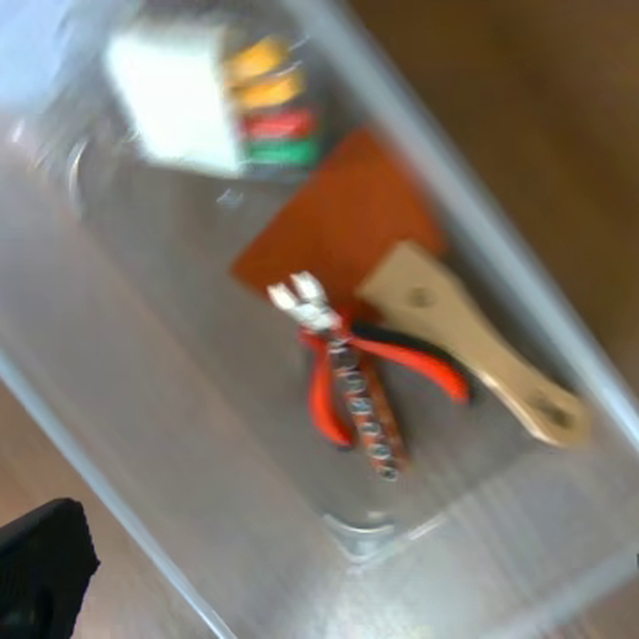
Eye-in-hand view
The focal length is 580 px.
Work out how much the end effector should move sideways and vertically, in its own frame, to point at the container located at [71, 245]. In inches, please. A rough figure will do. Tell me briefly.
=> It's 7 in to the left and 1 in down.
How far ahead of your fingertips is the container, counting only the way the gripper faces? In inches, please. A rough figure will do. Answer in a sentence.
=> Along the tool axis, the container sits beyond the tool tip by 9 in.
